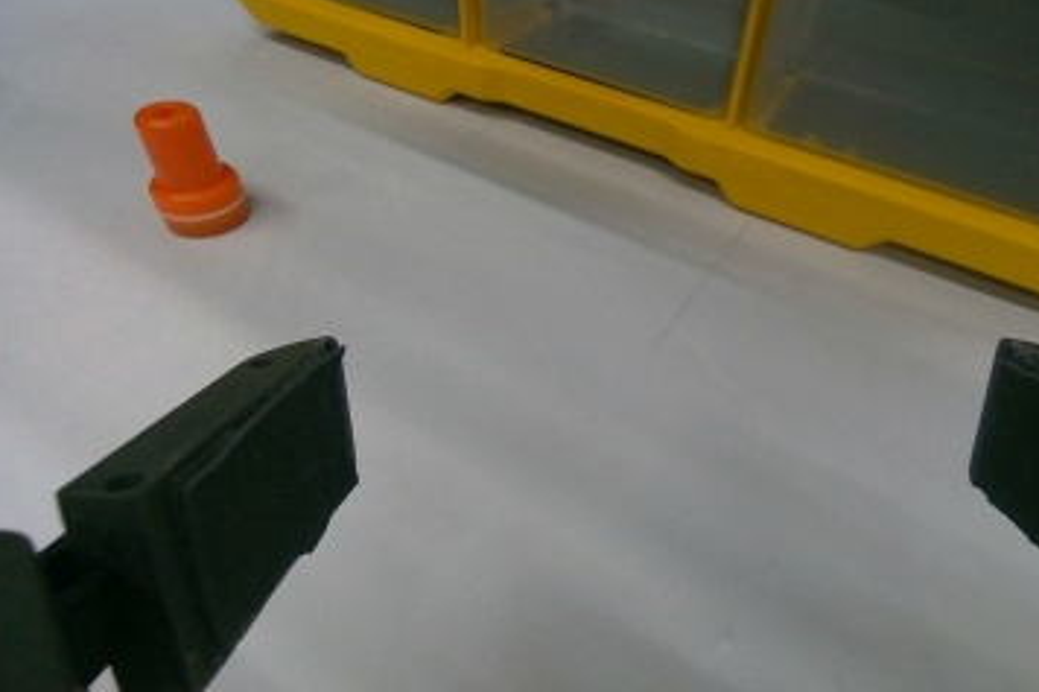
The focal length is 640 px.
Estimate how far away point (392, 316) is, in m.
0.187
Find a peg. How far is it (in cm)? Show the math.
Pixel: (188, 173)
Edges: (149, 187), (217, 153)
Apparent span = sqrt((217 - 149)^2 + (187 - 153)^2) = 76 px
Real span: about 2.4 cm
Distance = focal length * real span / apparent span = 640 * 2.4 / 76 = 20.2 cm
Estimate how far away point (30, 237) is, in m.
0.198
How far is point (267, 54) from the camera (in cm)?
31.0
